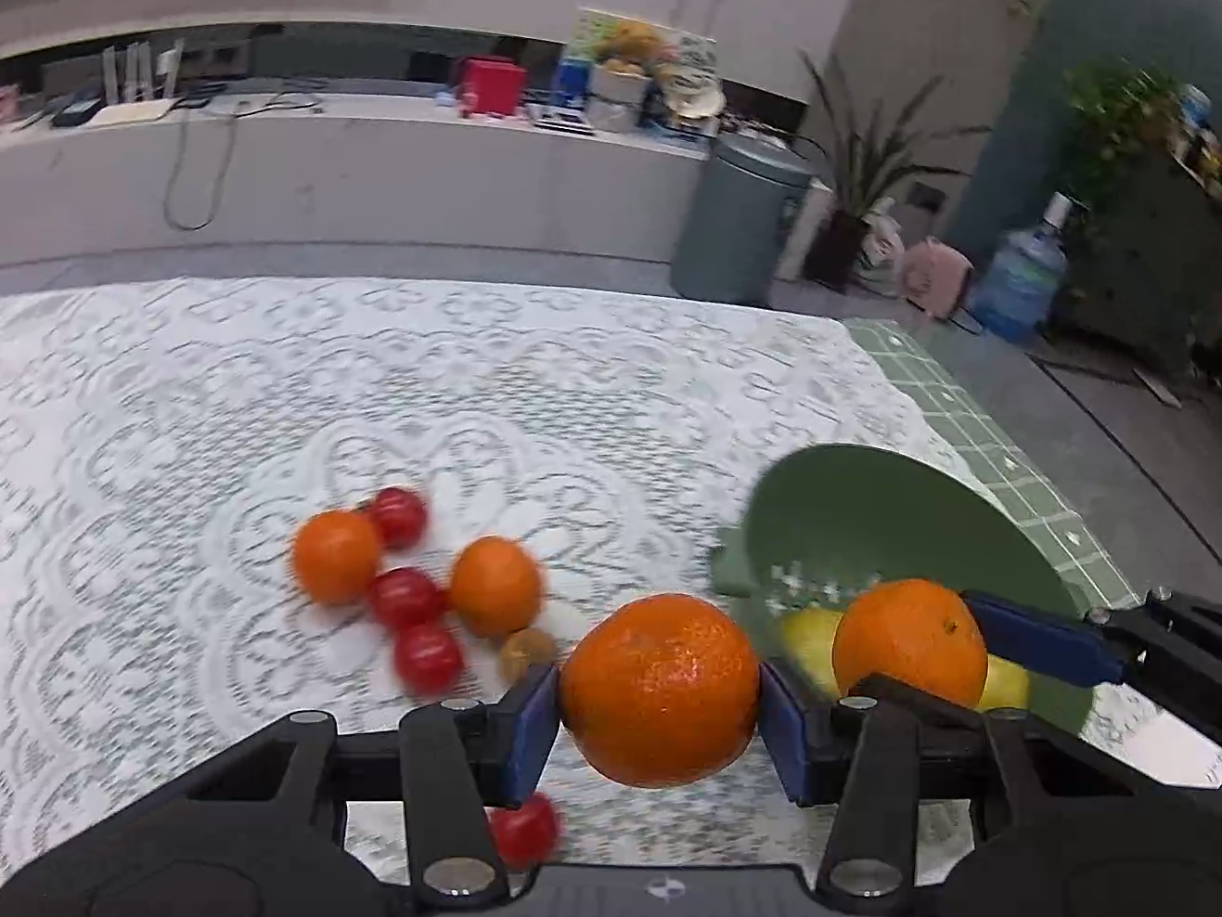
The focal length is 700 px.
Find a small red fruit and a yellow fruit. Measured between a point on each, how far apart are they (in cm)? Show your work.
Small red fruit: at (401, 516), depth: about 31.6 cm
Yellow fruit: at (1009, 684), depth: about 29.6 cm
Gap in the image plane: about 30.3 cm
Depth gap = 31.6 - 29.6 = 2.0 cm
Distance = sqrt(gap in the image plane^2 + depth gap^2) = sqrt(30.3^2 + 2.0^2) = 30.4 cm
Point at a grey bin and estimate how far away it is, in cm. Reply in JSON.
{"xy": [752, 186], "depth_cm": 142.0}
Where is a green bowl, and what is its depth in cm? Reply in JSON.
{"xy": [839, 521], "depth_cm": 38.4}
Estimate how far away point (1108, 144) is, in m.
1.932
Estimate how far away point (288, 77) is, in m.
1.272
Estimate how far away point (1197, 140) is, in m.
2.090
